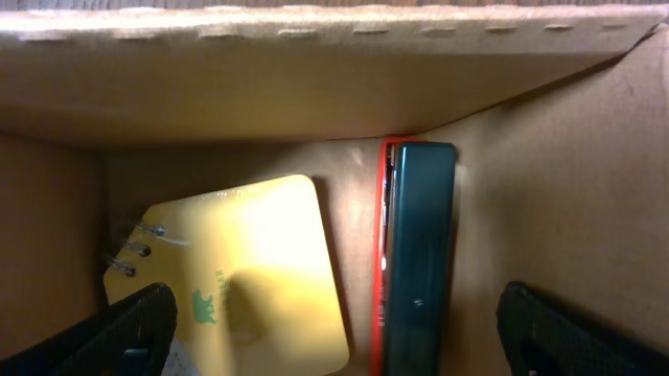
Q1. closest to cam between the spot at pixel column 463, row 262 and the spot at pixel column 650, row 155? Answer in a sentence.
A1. The closer one is the spot at pixel column 650, row 155.

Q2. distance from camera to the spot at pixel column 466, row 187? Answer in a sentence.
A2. The camera is 0.121 meters from the spot at pixel column 466, row 187.

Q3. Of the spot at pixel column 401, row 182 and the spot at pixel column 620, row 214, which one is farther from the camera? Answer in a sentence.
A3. The spot at pixel column 401, row 182 is the more distant one.

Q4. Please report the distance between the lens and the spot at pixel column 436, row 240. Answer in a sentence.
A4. I'd say 0.120 meters.

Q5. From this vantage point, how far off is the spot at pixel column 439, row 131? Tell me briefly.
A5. Close to 0.132 meters.

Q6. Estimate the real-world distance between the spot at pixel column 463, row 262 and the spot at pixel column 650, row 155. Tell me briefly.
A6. Best guess: 0.073 meters.

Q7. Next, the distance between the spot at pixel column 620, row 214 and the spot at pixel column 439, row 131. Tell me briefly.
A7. Looks like 0.073 meters.

